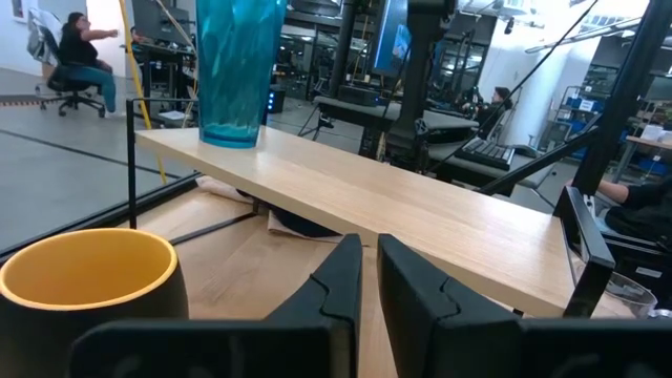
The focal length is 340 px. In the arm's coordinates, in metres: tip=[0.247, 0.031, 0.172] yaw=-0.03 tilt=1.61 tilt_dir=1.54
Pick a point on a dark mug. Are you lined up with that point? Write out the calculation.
Dark mug: at (91, 277)
Spot straight below the gripper: (339, 375)
Offset right in the picture ≈ -0.162 m
Offset up in the picture ≈ 0.103 m
Picture right, in the arm's axes = (cos(yaw), sin(yaw)) = (cos(-0.03), sin(-0.03)) = (1.000, -0.030)
Picture up, in the arm's axes = (-sin(yaw), cos(yaw)) = (0.030, 1.000)
Move = offset right · picture right + offset up · picture up = -0.162 · (1.000, -0.030) + 0.103 · (0.030, 1.000) = (-0.159, 0.108) m
Target = tip + move = (0.247, 0.031) + (-0.159, 0.108) = (0.088, 0.139) m
Length of the move = √((-0.159)² + 0.108²) = 0.192 m
Lined up (within 0.02 m)? 0.192 ≥ 0.02, so no
